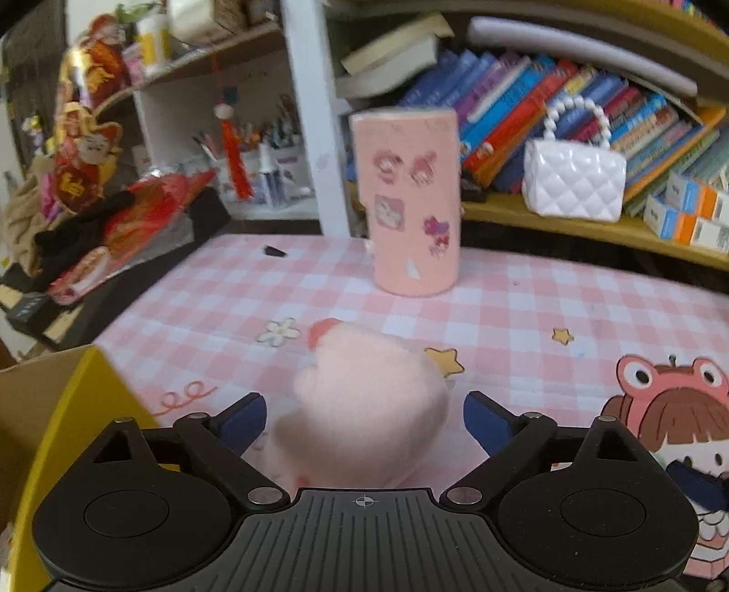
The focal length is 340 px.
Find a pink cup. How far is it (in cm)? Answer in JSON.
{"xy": [413, 201], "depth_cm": 25.4}
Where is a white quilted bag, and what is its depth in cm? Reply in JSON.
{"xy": [574, 182], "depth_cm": 30.1}
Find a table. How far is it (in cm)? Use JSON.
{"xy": [524, 310], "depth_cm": 28.1}
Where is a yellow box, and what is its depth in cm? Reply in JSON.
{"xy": [87, 410], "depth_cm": 9.9}
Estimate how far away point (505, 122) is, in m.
0.341
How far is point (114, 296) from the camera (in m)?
0.359
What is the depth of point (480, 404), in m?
0.123
